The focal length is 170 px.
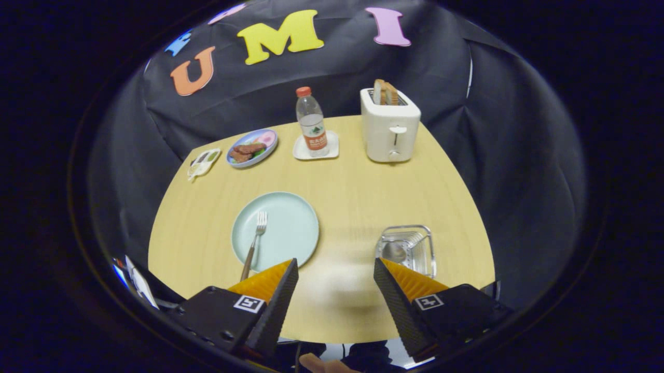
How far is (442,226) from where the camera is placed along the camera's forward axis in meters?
0.30

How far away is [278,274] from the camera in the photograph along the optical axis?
0.11m

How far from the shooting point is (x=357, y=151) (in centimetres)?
47.4

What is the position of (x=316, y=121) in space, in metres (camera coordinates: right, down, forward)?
(-0.049, -0.188, 0.365)

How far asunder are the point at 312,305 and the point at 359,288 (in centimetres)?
9.5

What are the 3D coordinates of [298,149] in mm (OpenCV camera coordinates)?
(-120, -145, 503)

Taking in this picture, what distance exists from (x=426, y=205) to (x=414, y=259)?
0.469 ft

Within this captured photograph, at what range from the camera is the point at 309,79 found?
1.802ft

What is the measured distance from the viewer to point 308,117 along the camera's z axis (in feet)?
1.16

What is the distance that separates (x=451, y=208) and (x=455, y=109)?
72.8 cm

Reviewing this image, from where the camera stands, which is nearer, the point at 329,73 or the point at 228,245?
the point at 228,245

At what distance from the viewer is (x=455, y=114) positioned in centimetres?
63.5

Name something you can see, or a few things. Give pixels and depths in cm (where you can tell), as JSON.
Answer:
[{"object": "pale green plate", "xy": [291, 217], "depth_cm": 35.1}, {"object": "wire cutlery holder", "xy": [407, 248]}, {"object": "small packet", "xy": [203, 162], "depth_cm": 52.0}, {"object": "table", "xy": [352, 186], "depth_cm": 39.6}, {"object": "water bottle", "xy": [311, 122]}, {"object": "white toaster", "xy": [390, 127], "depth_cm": 32.0}]

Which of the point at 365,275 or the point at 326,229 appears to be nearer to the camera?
the point at 365,275

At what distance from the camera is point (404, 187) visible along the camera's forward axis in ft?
1.23

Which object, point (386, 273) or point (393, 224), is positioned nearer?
point (386, 273)

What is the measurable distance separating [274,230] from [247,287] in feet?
0.89

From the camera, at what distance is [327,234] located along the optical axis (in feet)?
1.07
